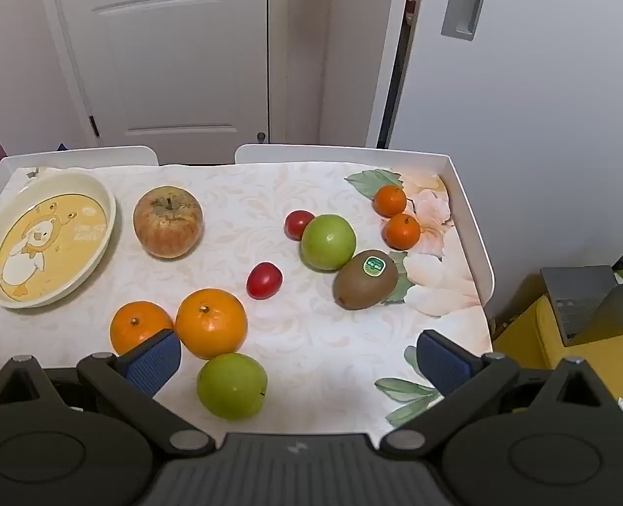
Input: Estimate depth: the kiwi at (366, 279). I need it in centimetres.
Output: approximately 33.1 centimetres
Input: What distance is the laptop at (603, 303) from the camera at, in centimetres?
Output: approximately 55.2 centimetres
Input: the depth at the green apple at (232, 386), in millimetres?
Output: approximately 254 millimetres
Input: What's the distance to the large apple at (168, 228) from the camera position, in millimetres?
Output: approximately 325 millimetres
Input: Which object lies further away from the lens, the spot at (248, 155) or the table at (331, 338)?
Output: the spot at (248, 155)
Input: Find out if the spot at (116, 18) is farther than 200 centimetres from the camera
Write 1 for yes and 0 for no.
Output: 0
